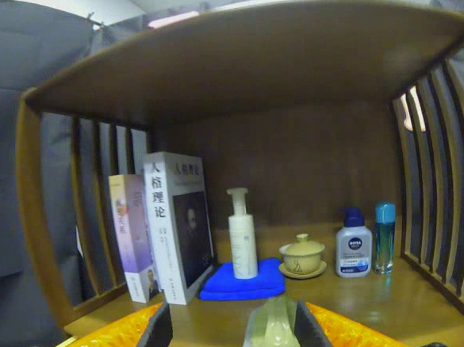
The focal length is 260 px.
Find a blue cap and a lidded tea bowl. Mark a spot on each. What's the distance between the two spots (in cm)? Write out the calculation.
Blue cap: at (354, 218), depth ≈ 40.1 cm
Lidded tea bowl: at (302, 256), depth ≈ 42.2 cm
Gap across the image ≈ 11.2 cm
Depth gap = 42.2 − 40.1 = 2.1 cm
Total distance = √(gap across the image² + depth gap²) = √(11.2² + 2.1²) = 11.4 cm
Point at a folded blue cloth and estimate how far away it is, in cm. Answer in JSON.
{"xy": [241, 287], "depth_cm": 39.3}
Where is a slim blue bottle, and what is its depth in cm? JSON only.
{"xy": [385, 238], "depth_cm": 39.4}
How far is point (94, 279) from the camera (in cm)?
36.6
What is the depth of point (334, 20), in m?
0.176
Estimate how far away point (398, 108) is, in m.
0.399
